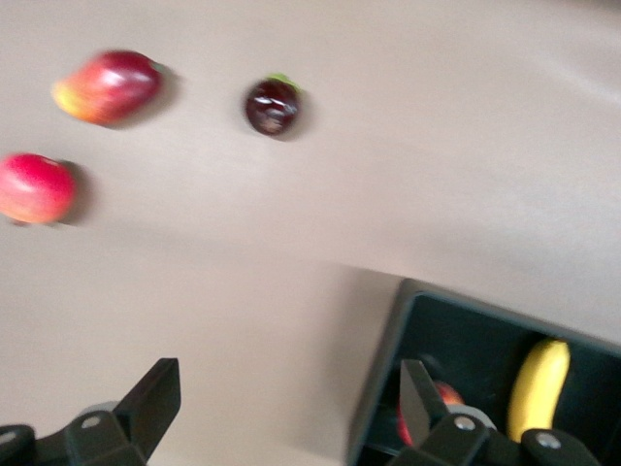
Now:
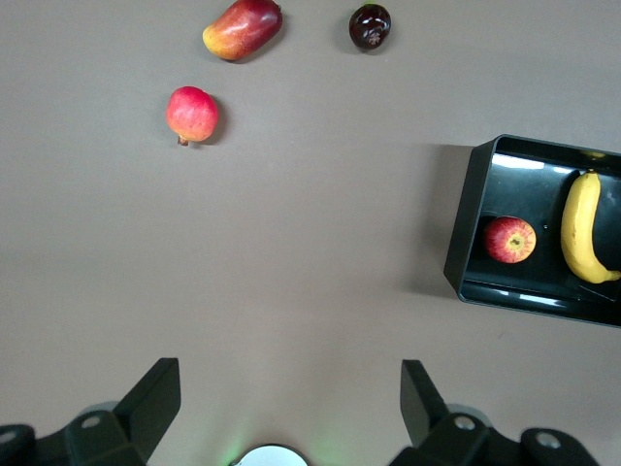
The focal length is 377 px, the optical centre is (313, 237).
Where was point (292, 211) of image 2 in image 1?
[160, 321]
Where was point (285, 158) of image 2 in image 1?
[157, 254]
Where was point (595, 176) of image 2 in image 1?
[563, 345]
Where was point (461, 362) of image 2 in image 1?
out of view
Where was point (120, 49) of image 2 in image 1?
out of view
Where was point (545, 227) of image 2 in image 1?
[493, 394]
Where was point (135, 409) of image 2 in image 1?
on the gripper
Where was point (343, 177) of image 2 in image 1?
[227, 289]
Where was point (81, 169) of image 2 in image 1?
out of view
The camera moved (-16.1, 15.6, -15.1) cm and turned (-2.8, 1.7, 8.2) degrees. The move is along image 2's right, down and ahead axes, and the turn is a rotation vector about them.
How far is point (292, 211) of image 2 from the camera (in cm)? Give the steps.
Same point in image 1: (160, 321)
Lens distortion: small
With the camera's turn undone = (160, 321) rotated by (2.8, -1.7, -8.2) degrees = (161, 324)
Parallax in x = 161 - 292 = -131 px
Pixels from centre = 161 - 313 = -152 px
Depth = (focal length × move right - pixels from centre × move ahead) / parallax = (377 × (-16.1) - (-152) × (-15.1)) / (-131) = (-6069.7 - 2295.2) / (-131) = -8364.9 / (-131) = 63.9 cm
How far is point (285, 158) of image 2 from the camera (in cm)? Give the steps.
Same point in image 1: (157, 254)
Lens distortion: small
With the camera's turn undone = (157, 254) rotated by (2.8, -1.7, -8.2) degrees = (147, 259)
Parallax in x = 147 - 285 = -138 px
Pixels from centre = 147 - 313 = -166 px
Depth = (focal length × move right - pixels from centre × move ahead) / parallax = (377 × (-16.1) - (-166) × (-15.1)) / (-138) = (-6069.7 - 2506.6) / (-138) = -8576.3 / (-138) = 62.1 cm
